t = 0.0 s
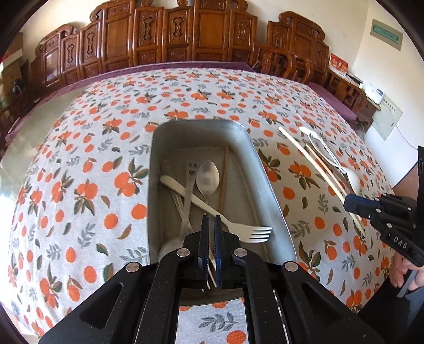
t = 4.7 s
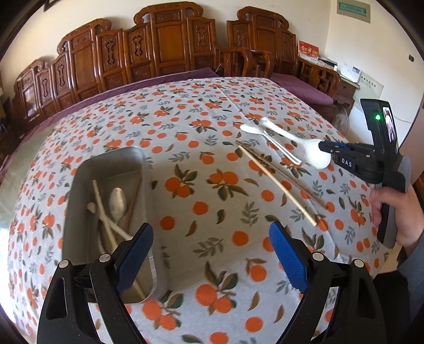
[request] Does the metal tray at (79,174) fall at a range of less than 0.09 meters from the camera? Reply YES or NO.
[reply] NO
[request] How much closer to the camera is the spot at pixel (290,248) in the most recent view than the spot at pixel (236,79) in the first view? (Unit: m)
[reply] 0.391 meters
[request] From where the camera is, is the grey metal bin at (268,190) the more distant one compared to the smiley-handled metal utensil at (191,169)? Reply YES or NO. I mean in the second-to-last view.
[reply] NO
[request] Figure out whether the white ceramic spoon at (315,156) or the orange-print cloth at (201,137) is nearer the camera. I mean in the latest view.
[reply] the white ceramic spoon
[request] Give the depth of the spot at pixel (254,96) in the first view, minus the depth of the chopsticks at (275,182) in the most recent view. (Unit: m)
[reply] 0.152 meters
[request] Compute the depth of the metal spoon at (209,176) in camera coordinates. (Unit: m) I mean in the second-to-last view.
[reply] 0.203 meters
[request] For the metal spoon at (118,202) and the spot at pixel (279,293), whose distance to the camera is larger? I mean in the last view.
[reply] the metal spoon at (118,202)
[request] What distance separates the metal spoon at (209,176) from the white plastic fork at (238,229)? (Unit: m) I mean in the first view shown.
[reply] 0.074 meters
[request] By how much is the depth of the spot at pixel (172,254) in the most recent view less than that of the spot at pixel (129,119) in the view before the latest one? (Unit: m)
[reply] 0.112 meters
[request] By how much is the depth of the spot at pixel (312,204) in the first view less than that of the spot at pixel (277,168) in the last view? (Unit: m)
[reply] 0.053 meters
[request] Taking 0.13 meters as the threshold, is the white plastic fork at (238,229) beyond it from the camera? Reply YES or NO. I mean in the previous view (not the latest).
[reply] YES
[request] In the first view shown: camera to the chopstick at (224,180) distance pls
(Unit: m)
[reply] 0.222 meters
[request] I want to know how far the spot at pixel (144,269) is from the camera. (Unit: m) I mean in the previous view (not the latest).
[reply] 0.068 meters
